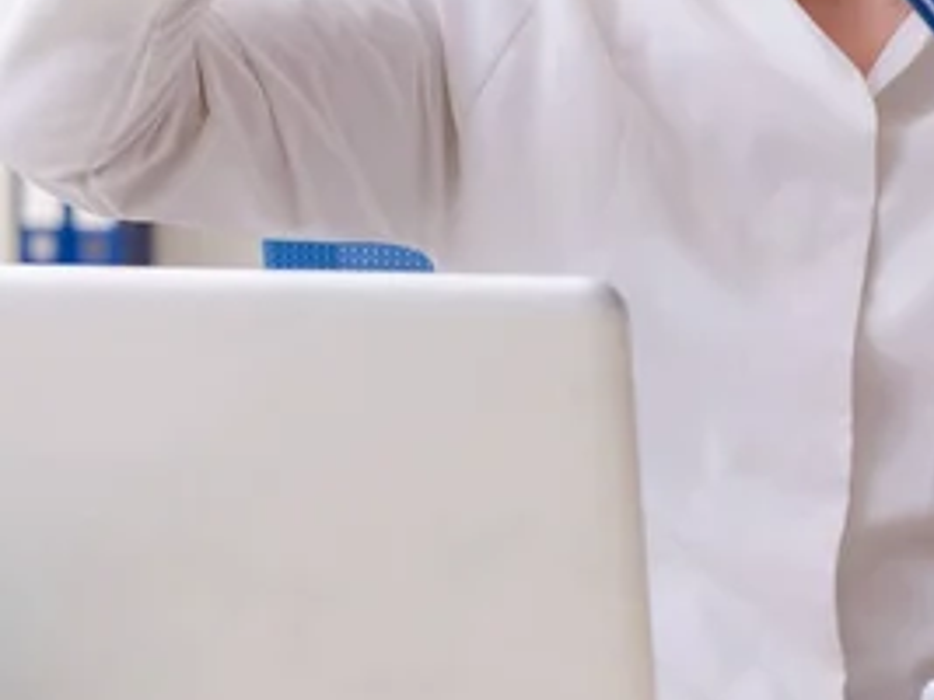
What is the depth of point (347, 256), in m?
1.777
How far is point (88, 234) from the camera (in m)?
4.098
